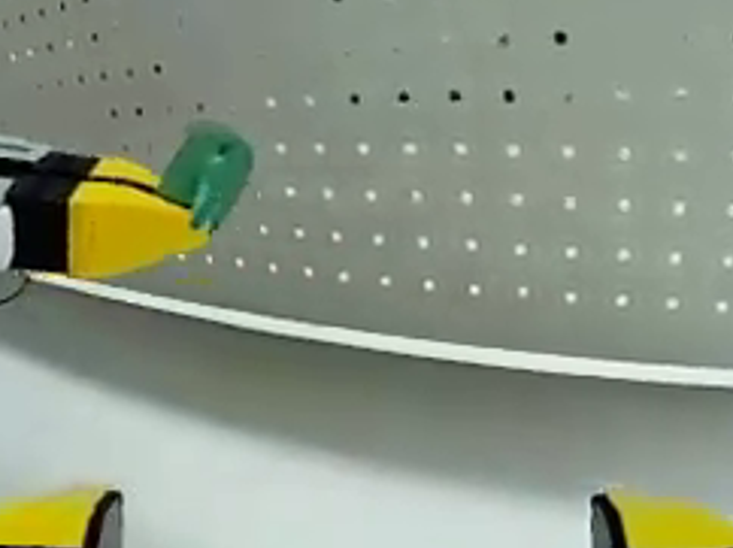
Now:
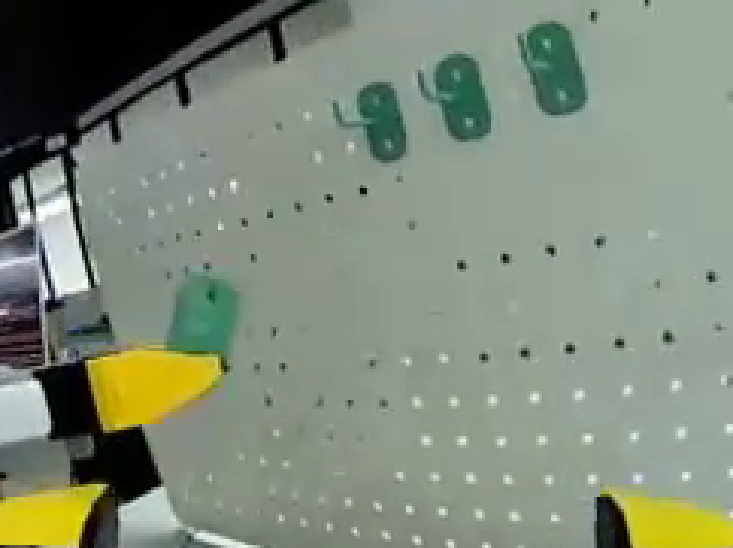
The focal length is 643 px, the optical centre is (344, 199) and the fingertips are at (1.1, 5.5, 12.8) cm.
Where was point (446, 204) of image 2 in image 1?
out of view
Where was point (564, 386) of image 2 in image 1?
[393, 135]
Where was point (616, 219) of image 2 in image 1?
out of view
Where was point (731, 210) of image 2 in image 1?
out of view
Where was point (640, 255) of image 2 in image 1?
[483, 5]
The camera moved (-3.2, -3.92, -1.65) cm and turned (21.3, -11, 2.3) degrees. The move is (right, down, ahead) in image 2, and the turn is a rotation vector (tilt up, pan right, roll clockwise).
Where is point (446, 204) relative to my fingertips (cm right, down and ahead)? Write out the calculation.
In image 1: out of view, so can't triangulate
Depth by eye ≈ 33.8 cm
Right of the camera = (x − centre x) × depth / focal length = (446 − 344) × 33.8 / 643 = 5.4 cm
Down from the camera = (y − centre y) × depth / focal length = (204 − 199) × 33.8 / 643 = 0.3 cm
Offset = (right, down, depth) − fingertips = (5.4, 0.3, 33.8) − (1.1, 5.5, 12.8) = (4.3, -5.2, 21.0) cm
If I closed now, would that point be between the fingertips? no
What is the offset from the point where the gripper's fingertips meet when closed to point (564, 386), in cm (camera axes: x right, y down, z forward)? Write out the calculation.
In image 1: (393, 135)
Lens distortion: too large to triangulate
Depth by eye ≈ 30.9 cm
Right of the camera ≈ 11.4 cm
Down from the camera ≈ 9.7 cm
Offset = (right, down, depth) − fingertips = (11.4, 9.7, 30.9) − (1.1, 5.5, 12.8) = (10.3, 4.2, 18.1) cm
If I closed now, would that point be between the fingertips? no
